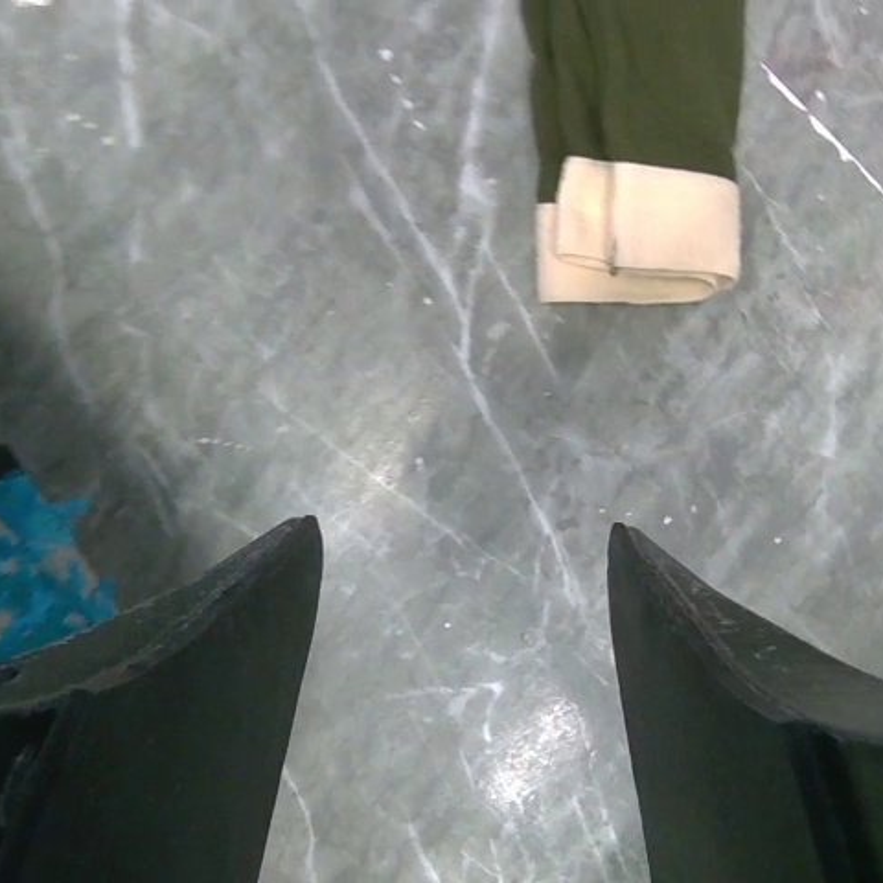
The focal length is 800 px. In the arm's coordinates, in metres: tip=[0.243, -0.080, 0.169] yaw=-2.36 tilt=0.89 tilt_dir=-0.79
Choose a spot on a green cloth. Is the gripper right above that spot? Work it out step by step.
Green cloth: at (641, 59)
Where the gripper would land: (479, 493)
Gap right in the picture ~ 0.057 m
Gap up in the picture ~ 0.160 m
Picture right, in the arm's axes = (cos(yaw), sin(yaw)) = (cos(-2.36), sin(-2.36)) = (-0.710, -0.704)
Picture up, in the arm's axes = (-sin(yaw), cos(yaw)) = (0.704, -0.710)
Move = gap right * picture right + gap up * picture up = 0.057 * (-0.710, -0.704) + 0.160 * (0.704, -0.710) = (0.072, -0.154) m
Goal = tip + move = (0.243, -0.080) + (0.072, -0.154) = (0.315, -0.234) m
Distance to move = sqrt(0.072**2 + (-0.154)**2) = 0.170 m
Lined up (within 0.02 m)? 0.170 >= 0.02, so no
